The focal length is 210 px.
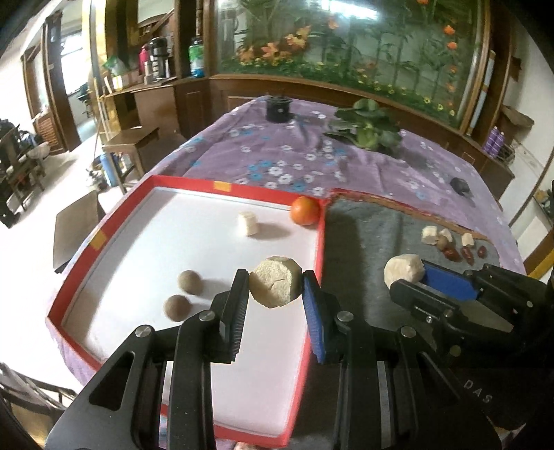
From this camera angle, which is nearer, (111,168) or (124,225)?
(124,225)

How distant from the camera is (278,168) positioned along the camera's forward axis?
0.357 meters

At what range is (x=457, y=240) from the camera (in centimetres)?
26.7

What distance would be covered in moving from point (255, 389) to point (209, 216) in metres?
0.204

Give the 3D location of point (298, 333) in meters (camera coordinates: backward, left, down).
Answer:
(-0.170, -0.021, 0.095)

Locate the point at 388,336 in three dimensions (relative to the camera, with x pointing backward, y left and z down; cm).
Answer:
(-6.7, -4.5, 4.3)

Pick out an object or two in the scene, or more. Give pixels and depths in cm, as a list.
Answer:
- pale chunk (275,286): 11.0 cm
- orange (305,210): 24.3 cm
- red tray (288,323): 17.7 cm

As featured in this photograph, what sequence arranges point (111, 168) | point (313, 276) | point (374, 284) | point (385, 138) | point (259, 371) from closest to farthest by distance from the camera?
point (313, 276) → point (259, 371) → point (374, 284) → point (385, 138) → point (111, 168)

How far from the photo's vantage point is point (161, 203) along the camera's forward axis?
277mm

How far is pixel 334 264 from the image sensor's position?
0.229 metres

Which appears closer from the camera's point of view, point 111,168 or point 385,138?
point 385,138

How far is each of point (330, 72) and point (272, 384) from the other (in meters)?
1.446

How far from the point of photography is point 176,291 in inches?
7.43

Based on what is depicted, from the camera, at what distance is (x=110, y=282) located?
0.183 metres

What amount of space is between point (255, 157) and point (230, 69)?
3.922 feet

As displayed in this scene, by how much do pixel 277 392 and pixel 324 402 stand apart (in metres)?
0.044

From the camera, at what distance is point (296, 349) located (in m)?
0.161

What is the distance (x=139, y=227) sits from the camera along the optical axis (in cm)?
24.2
